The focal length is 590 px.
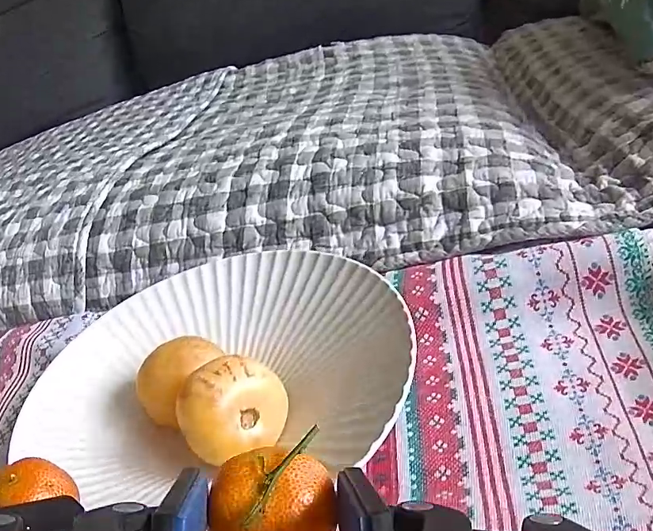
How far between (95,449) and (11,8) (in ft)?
3.193

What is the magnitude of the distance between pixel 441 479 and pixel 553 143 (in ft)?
1.082

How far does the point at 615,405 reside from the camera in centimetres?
24.4

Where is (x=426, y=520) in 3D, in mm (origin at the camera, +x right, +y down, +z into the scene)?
(18, 42, 91)

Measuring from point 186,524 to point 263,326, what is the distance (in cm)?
23.8

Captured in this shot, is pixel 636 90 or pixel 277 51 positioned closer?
pixel 636 90

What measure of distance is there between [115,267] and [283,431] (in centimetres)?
22.4

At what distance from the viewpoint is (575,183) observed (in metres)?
0.357

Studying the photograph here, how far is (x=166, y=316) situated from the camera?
35.4 centimetres

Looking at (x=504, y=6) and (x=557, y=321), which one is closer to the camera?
(x=557, y=321)

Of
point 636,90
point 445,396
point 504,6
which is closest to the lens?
point 445,396

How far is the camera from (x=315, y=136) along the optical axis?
45.8 cm

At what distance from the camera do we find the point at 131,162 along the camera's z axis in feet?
1.695

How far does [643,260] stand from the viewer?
0.951 ft

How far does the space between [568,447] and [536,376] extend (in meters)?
0.045

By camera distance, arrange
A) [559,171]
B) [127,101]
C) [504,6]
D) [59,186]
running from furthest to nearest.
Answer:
[127,101] > [504,6] > [59,186] > [559,171]

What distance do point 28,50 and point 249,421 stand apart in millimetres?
941

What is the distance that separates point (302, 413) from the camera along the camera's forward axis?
28.0 centimetres

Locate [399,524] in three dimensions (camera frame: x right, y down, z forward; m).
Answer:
(0.014, 0.045, 0.097)

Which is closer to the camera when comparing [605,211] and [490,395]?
[490,395]

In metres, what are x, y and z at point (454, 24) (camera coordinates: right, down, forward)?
(0.184, -0.344, 0.777)

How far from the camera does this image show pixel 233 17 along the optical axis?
0.822 metres

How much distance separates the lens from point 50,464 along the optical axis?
0.202m
